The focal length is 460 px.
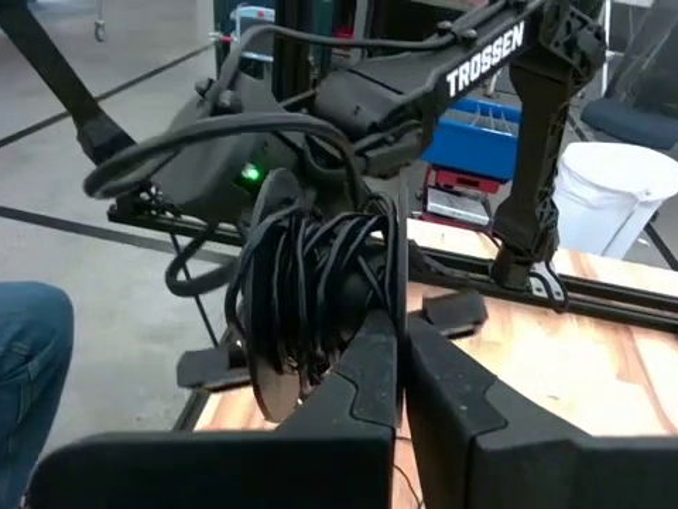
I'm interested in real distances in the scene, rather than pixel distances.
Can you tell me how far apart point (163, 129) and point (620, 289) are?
2.69 meters

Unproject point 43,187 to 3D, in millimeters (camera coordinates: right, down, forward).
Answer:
(-1380, -313, 2173)

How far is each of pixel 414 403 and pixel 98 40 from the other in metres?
4.90

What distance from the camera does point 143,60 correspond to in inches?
149.57

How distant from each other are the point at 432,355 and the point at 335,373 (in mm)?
20

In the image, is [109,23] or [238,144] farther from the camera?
[109,23]

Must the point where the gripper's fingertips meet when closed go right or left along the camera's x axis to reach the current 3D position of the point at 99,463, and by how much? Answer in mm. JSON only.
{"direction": "left", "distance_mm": 33}

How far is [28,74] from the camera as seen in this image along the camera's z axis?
128.61 inches

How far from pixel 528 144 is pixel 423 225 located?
333mm

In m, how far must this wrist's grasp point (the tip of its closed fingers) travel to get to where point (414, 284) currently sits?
0.60

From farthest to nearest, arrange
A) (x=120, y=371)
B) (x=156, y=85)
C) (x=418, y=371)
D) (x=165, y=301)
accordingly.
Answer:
1. (x=156, y=85)
2. (x=165, y=301)
3. (x=120, y=371)
4. (x=418, y=371)

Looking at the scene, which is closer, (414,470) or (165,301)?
(414,470)

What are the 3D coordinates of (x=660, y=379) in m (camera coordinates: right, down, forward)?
(0.432, 0.168, 0.590)

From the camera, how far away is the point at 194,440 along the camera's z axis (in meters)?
0.04

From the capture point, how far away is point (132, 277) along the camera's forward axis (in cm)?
174.8

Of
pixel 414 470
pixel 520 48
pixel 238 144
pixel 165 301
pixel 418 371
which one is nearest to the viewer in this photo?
pixel 418 371

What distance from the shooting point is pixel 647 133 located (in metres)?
2.29

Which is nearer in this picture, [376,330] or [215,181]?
[376,330]

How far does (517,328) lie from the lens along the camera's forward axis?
644 millimetres

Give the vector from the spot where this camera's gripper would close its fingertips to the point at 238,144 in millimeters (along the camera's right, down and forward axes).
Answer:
(-65, -73, 119)

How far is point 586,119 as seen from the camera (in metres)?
2.52

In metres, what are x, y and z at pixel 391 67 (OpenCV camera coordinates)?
(0.037, -0.129, 0.313)

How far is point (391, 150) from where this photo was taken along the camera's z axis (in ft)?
0.93

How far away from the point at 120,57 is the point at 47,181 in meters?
2.07

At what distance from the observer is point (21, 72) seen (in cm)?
327.6

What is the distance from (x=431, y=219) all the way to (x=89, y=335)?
1.51 meters

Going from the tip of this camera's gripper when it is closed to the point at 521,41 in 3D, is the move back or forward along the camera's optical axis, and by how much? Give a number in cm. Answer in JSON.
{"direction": "forward", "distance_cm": 25.9}
